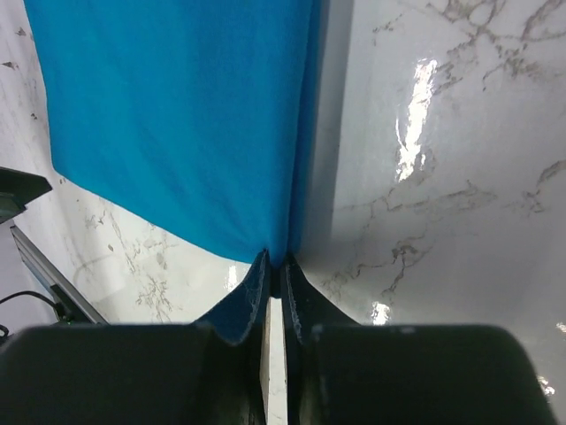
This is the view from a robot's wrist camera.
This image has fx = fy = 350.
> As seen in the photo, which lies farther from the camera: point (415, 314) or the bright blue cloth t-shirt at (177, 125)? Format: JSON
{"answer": "bright blue cloth t-shirt at (177, 125)"}
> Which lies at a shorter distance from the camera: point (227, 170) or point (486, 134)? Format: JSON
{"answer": "point (486, 134)"}
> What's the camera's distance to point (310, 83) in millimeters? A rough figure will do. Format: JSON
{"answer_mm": 114}
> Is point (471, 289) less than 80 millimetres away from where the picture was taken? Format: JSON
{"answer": false}
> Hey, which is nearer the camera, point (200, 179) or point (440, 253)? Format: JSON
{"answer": "point (440, 253)"}
